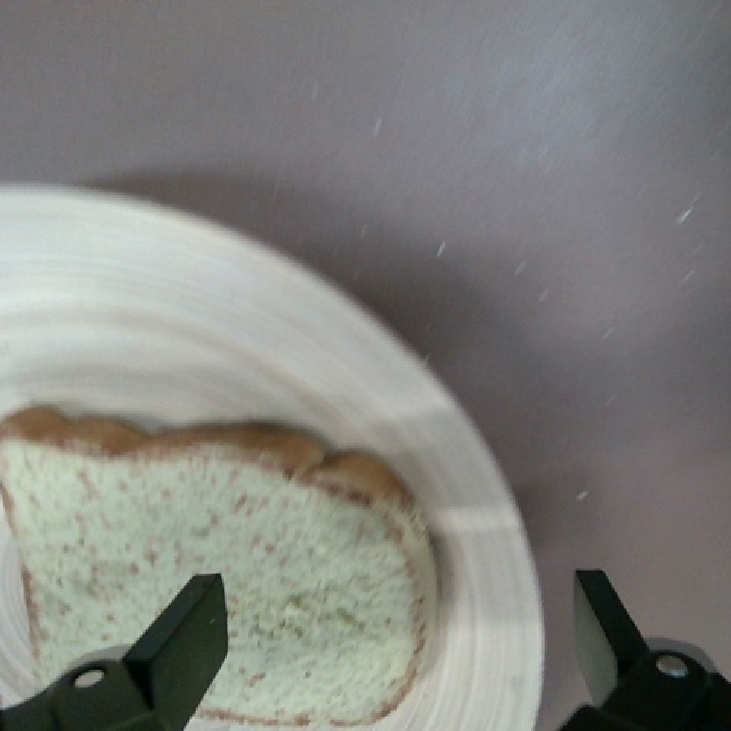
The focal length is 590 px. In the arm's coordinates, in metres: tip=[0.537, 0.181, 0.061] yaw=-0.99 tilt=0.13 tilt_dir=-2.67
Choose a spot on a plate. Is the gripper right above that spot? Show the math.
Plate: at (128, 308)
Going straight down, the gripper lands at: (405, 542)
Error right in the picture: about -0.080 m
Error up in the picture: about 0.073 m
Picture right, in the arm's axes = (cos(yaw), sin(yaw)) = (cos(-0.99), sin(-0.99)) = (0.549, -0.836)
Picture up, in the arm's axes = (-sin(yaw), cos(yaw)) = (0.836, 0.549)
Move = error right * picture right + error up * picture up = -0.080 * (0.549, -0.836) + 0.073 * (0.836, 0.549) = (0.017, 0.107) m
Target = tip + move = (0.537, 0.181) + (0.017, 0.107) = (0.554, 0.288) m
Length of the move = sqrt(0.017^2 + 0.107^2) = 0.108 m
Lined up (within 0.02 m)? 0.108 >= 0.02, so no
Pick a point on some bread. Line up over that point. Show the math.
Bread: at (316, 536)
Going straight down, the gripper lands at: (405, 542)
Error right in the picture: about -0.028 m
Error up in the picture: about 0.001 m
Picture right, in the arm's axes = (cos(yaw), sin(yaw)) = (cos(-0.99), sin(-0.99)) = (0.549, -0.836)
Picture up, in the arm's axes = (-sin(yaw), cos(yaw)) = (0.836, 0.549)
Move = error right * picture right + error up * picture up = -0.028 * (0.549, -0.836) + 0.001 * (0.836, 0.549) = (-0.015, 0.024) m
Target = tip + move = (0.537, 0.181) + (-0.015, 0.024) = (0.522, 0.205) m
Length of the move = sqrt((-0.015)^2 + 0.024^2) = 0.028 m
Lined up to begin with (within 0.02 m)? 0.028 >= 0.02, so no
